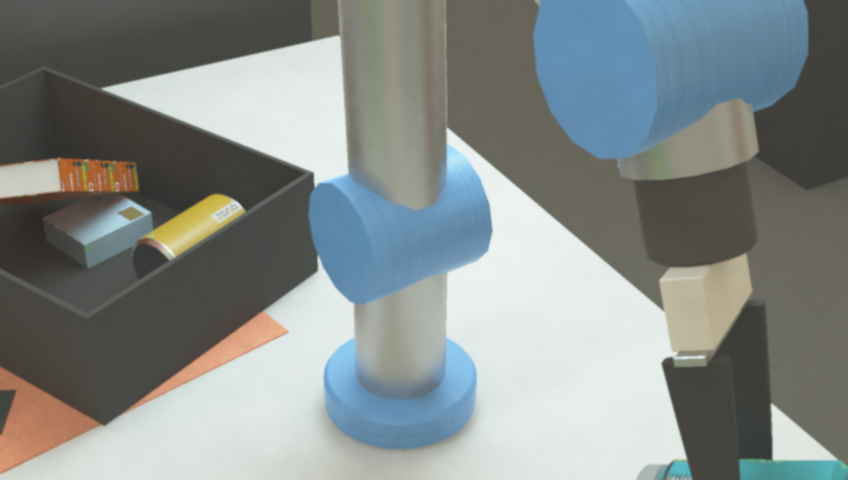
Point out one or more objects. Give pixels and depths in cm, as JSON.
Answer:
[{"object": "book", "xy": [64, 180], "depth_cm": 125.8}]

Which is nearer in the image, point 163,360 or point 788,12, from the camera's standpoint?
point 788,12

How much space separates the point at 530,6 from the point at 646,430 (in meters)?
2.44

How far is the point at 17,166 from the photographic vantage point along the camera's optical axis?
1260 mm

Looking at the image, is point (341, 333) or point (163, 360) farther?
point (341, 333)

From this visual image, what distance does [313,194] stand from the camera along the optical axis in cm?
109.2

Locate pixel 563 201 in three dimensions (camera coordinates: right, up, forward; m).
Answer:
(0.284, 0.078, 2.677)

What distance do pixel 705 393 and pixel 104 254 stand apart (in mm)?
800

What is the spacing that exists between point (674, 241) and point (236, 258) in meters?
0.59

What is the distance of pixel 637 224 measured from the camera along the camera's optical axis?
2607 mm

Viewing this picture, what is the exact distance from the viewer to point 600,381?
1.24m

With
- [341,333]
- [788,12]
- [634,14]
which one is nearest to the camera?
[634,14]

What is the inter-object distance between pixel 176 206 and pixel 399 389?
1.437 ft

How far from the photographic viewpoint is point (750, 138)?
2.465 ft

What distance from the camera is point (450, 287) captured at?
136.0 cm

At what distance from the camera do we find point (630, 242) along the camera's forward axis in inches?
100.52

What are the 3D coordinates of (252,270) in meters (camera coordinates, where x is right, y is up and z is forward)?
(-0.167, -0.030, 1.281)

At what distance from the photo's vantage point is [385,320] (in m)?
1.11
